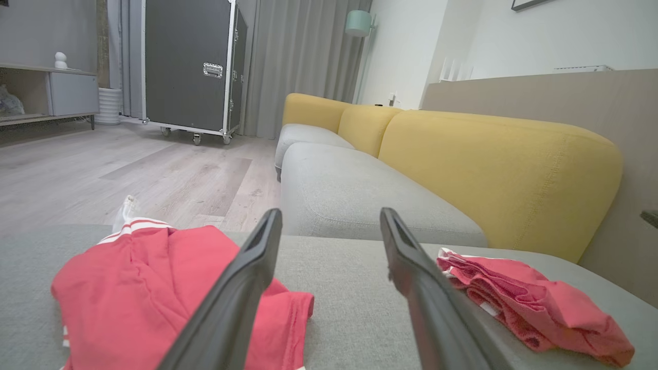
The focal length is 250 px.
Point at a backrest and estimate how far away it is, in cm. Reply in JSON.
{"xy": [526, 172], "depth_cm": 69.4}
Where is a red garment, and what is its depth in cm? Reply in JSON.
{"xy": [131, 287], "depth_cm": 18.9}
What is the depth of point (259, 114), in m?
3.334
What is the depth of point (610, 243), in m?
0.705
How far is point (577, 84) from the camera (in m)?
0.860
